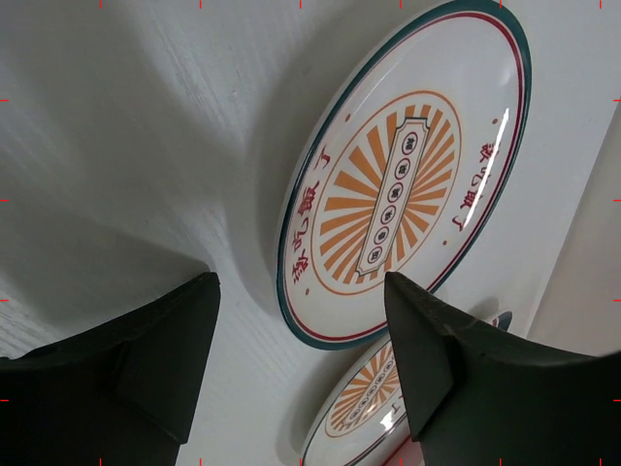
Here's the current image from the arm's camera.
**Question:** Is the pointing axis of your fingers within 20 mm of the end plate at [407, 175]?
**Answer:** no

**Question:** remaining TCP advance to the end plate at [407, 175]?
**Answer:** 63 mm

